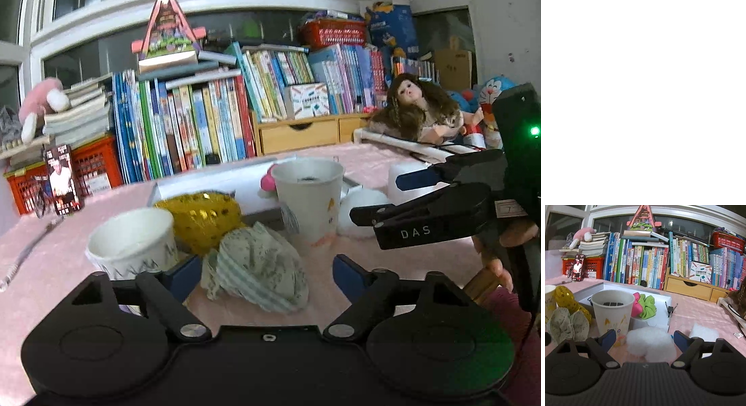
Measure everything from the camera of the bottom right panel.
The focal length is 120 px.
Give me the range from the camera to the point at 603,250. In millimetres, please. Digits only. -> 565
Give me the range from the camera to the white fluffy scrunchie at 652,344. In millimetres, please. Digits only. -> 172
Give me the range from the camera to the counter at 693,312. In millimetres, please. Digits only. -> 392
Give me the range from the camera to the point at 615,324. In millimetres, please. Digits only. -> 175
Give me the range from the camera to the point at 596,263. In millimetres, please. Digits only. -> 596
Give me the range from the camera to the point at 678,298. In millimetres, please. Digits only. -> 498
